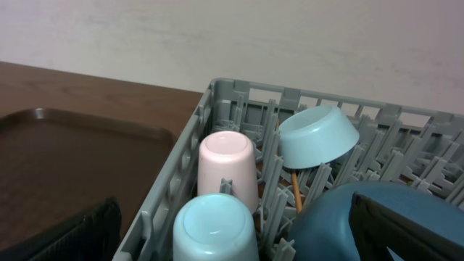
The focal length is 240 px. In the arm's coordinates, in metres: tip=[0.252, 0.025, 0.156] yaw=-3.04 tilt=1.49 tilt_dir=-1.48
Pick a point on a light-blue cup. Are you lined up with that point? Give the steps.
Light-blue cup: at (214, 235)
Going straight down, the gripper lands: below the picture
Error right in the picture ≈ -0.004 m
Error up in the picture ≈ 0.036 m
Picture right, in the arm's axes = (cos(yaw), sin(yaw)) = (cos(-3.04), sin(-3.04)) = (-0.995, -0.101)
Picture up, in the arm's axes = (-sin(yaw), cos(yaw)) = (0.101, -0.995)
Move = error right × picture right + error up × picture up = -0.004 × (-0.995, -0.101) + 0.036 × (0.101, -0.995) = (0.008, -0.035) m
Target = tip + move = (0.252, 0.025) + (0.008, -0.035) = (0.260, -0.010) m
Distance to move = √(0.008² + (-0.035)²) = 0.036 m
Lined up (within 0.02 m)? 0.036 ≥ 0.02, so no
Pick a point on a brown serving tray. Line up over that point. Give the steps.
Brown serving tray: at (80, 159)
Going straight down, the gripper lands: below the picture
Error right in the picture ≈ -0.213 m
Error up in the picture ≈ 0.218 m
Picture right, in the arm's axes = (cos(yaw), sin(yaw)) = (cos(-3.04), sin(-3.04)) = (-0.995, -0.101)
Picture up, in the arm's axes = (-sin(yaw), cos(yaw)) = (0.101, -0.995)
Move = error right × picture right + error up × picture up = -0.213 × (-0.995, -0.101) + 0.218 × (0.101, -0.995) = (0.234, -0.195) m
Target = tip + move = (0.252, 0.025) + (0.234, -0.195) = (0.486, -0.170) m
Distance to move = √(0.234² + (-0.195)²) = 0.305 m
Lined up to begin with (within 0.02 m)? 0.305 ≥ 0.02, so no
